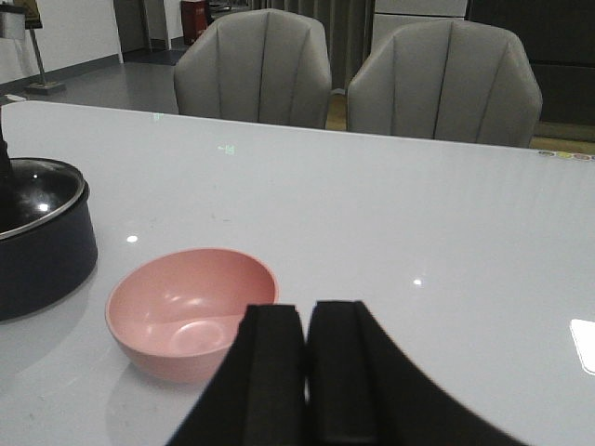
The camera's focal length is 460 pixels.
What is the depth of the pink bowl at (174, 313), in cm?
40.1
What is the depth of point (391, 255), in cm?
52.1
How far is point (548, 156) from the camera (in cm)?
78.7
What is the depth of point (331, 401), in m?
0.080
